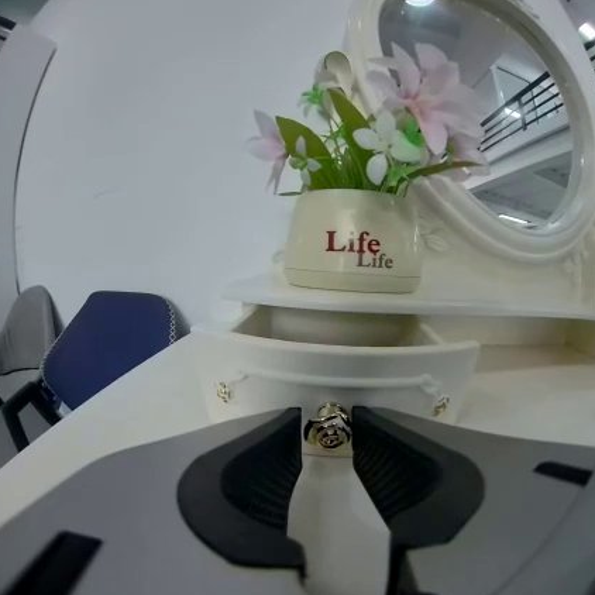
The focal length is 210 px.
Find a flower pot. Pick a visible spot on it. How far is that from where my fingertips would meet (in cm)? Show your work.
Where the fingertips would meet: at (341, 405), depth ≈ 11.0 cm
Flower pot: at (356, 241), depth ≈ 14.6 cm
Ahead = object depth - fingertip depth = 14.6 - 11.0 = 3.6 cm
Right of the fingertips ≈ 1.3 cm
Down from the fingertips ≈ -10.0 cm
Total distance = √(ahead² + right² + down²) = √(3.6² + 1.3² + (-10.0)²) = 10.7 cm
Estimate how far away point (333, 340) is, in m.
0.168
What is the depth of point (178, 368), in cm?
19.7
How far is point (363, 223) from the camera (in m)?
0.144
